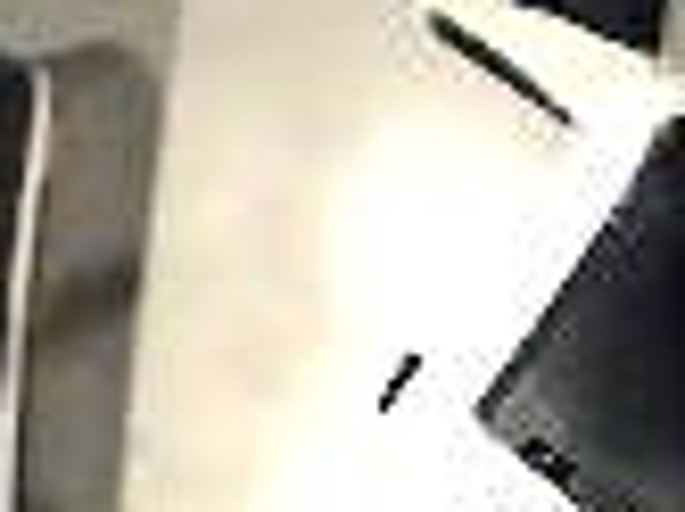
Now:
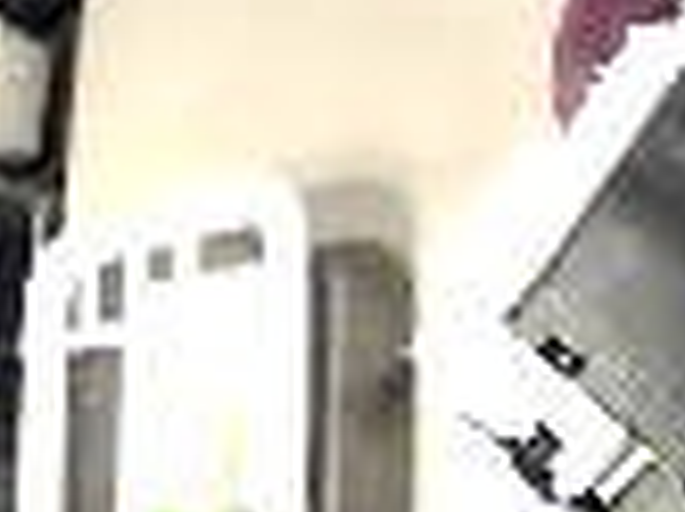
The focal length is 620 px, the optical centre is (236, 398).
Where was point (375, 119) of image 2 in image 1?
out of view
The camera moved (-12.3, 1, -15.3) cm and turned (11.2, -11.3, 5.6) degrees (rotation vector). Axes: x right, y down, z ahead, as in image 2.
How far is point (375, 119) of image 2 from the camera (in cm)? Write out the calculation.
Match in image 1: out of view, so can't triangulate
Depth by eye ≈ 48.3 cm
